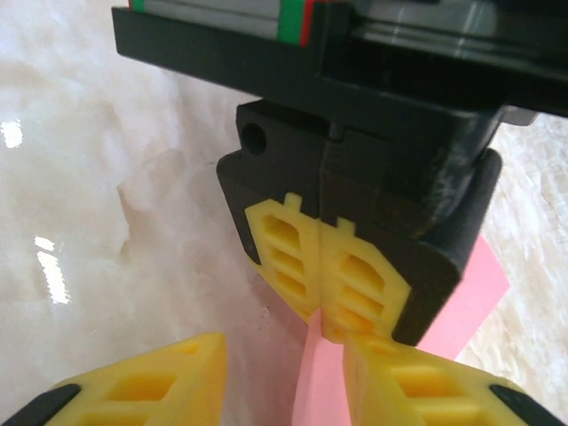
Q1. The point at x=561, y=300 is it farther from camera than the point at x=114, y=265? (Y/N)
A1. Y

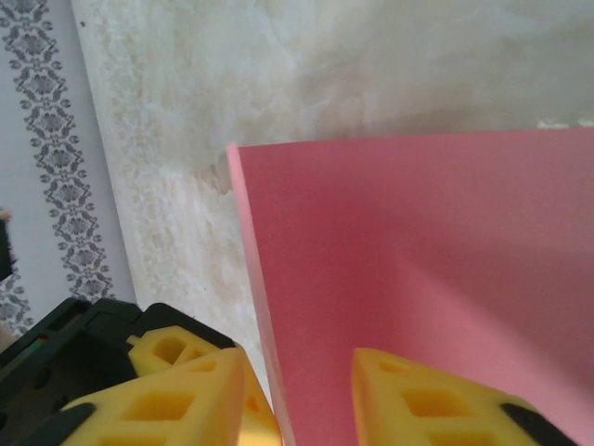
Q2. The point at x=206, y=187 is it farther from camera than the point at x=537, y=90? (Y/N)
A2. Y

